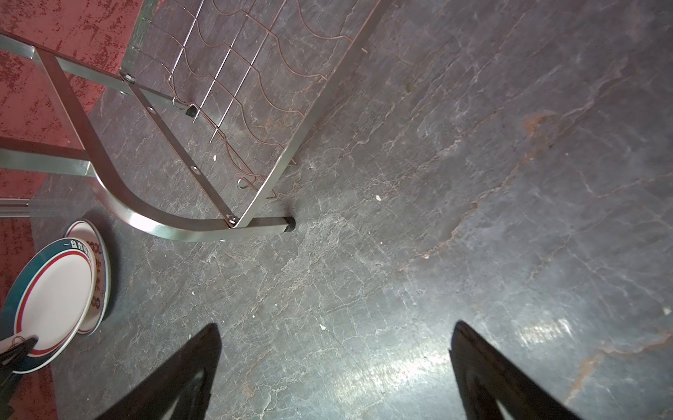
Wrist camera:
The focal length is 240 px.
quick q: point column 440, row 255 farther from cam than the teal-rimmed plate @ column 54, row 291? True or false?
False.
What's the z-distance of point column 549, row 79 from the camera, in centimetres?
17.5 centimetres.
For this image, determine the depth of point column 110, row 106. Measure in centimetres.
45.3 centimetres.
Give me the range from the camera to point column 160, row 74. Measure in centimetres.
38.5 centimetres.
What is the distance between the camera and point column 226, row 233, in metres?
0.190 metres.
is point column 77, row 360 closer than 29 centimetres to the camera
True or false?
False.
